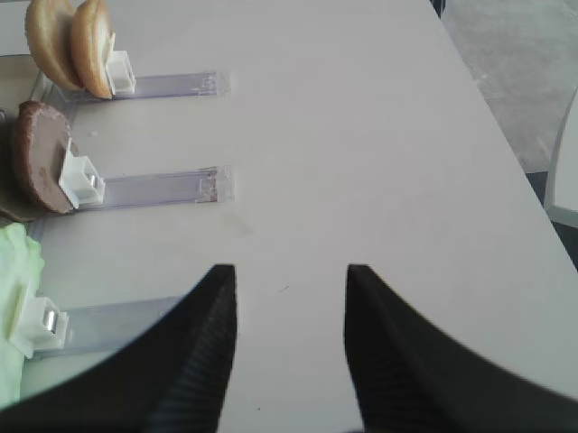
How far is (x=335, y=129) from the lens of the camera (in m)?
0.46

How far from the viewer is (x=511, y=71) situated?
192.8 centimetres

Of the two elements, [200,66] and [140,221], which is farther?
[200,66]

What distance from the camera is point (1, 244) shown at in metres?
0.28

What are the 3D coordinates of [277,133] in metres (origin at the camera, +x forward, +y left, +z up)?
(0.455, 0.014, 0.071)

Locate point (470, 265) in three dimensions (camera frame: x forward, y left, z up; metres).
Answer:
(0.366, -0.148, -0.052)

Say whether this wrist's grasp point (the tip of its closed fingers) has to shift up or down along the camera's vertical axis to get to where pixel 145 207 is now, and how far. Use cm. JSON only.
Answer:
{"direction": "up", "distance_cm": 2.9}

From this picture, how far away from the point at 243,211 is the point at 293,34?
0.917 feet

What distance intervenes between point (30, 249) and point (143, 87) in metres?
0.24

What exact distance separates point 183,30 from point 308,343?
1.409ft

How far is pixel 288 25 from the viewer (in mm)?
574

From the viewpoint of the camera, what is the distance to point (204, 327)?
8.5 centimetres

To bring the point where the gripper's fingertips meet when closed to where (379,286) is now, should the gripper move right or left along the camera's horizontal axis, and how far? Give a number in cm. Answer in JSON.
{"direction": "right", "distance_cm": 2.1}

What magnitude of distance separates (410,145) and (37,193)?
1.090 feet

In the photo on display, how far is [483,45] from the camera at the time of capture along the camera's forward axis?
80.28 inches

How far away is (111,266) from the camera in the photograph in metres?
0.36

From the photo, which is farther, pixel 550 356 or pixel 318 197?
pixel 318 197

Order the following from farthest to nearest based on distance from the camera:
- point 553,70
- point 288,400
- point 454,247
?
point 553,70 > point 454,247 > point 288,400

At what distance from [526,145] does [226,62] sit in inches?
58.30

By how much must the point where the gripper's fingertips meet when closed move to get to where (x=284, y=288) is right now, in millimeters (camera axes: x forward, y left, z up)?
(232, 5, -35)

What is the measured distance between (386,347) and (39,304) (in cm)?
29.1

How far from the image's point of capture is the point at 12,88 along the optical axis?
1.559ft

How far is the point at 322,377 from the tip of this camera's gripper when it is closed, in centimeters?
21.3

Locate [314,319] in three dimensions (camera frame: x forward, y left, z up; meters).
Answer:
(0.336, -0.018, -0.089)

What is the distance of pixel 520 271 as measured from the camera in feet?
1.19

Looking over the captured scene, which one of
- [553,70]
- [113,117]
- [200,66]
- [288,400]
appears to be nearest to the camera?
[288,400]

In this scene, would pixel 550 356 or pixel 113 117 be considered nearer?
pixel 550 356
